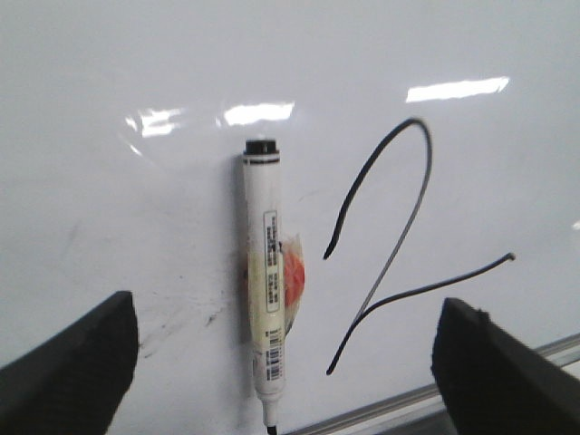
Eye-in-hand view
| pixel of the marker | [265, 282] |
